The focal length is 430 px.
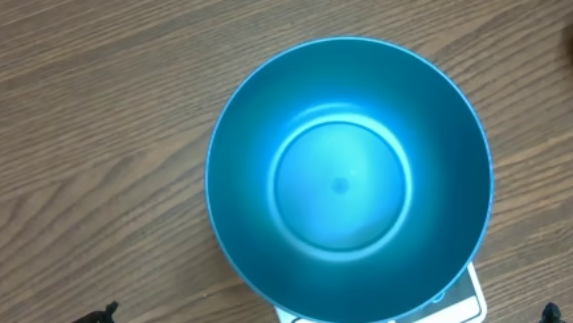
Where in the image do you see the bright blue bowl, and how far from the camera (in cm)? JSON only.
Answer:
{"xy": [350, 178], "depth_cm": 30.8}

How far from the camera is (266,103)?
27.8cm

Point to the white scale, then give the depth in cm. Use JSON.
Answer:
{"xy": [449, 317], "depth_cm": 31.5}

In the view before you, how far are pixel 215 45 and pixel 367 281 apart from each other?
22.1 cm

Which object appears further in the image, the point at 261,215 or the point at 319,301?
the point at 261,215

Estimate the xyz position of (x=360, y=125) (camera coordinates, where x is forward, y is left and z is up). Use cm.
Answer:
(30.9, -5.4, 2.6)

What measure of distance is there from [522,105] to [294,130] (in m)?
0.204

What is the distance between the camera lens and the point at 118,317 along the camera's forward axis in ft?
1.089

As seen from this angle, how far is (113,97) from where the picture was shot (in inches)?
14.02

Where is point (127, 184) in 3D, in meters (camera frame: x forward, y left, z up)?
(0.346, 0.122, -0.019)

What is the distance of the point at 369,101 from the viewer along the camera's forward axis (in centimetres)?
29.9

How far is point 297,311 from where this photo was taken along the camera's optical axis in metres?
0.234

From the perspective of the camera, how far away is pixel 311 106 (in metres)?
0.301

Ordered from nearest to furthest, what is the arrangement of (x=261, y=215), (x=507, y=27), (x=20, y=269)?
1. (x=261, y=215)
2. (x=20, y=269)
3. (x=507, y=27)

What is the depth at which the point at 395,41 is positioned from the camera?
14.23 inches

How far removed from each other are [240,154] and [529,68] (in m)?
0.266

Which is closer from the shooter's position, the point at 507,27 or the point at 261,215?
the point at 261,215

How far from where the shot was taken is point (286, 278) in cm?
26.7

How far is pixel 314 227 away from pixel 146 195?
5.35 inches
